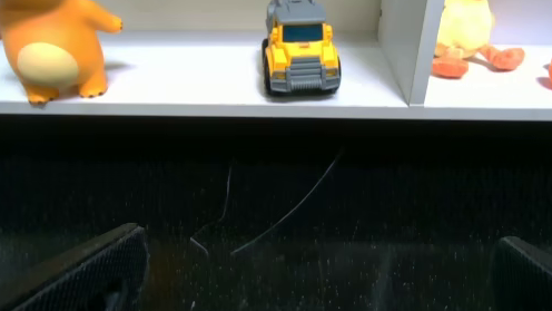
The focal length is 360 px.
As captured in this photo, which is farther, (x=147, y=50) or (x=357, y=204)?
(x=147, y=50)

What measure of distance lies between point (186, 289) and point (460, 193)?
25.3 cm

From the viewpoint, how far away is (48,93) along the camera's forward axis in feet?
1.013

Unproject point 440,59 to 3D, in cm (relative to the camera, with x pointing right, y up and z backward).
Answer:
(15.6, 9.1, -32.9)

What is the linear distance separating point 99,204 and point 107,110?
3.60 inches

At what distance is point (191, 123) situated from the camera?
455 millimetres

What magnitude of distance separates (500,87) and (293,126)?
22.5 centimetres

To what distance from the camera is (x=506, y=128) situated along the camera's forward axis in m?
0.414

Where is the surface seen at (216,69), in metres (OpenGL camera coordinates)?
(-0.058, 0.085, -0.358)

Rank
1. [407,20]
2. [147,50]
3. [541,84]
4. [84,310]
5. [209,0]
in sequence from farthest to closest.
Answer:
[209,0] → [147,50] → [541,84] → [407,20] → [84,310]

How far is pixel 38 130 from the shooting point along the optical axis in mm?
458

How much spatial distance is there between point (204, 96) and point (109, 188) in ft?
0.460

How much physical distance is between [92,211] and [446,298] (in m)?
0.303

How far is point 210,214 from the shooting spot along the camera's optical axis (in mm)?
327

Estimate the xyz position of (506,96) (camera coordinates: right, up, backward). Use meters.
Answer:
(0.201, 0.051, -0.297)

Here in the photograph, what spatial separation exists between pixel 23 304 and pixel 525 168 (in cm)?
41.6

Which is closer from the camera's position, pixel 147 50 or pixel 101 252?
pixel 101 252

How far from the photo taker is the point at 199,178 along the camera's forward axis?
1.214 ft

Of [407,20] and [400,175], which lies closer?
[407,20]

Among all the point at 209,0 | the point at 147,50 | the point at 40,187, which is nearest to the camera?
the point at 40,187

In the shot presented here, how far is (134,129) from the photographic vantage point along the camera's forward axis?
0.451 m

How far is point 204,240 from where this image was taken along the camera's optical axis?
0.303 meters

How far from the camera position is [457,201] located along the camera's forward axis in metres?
0.322
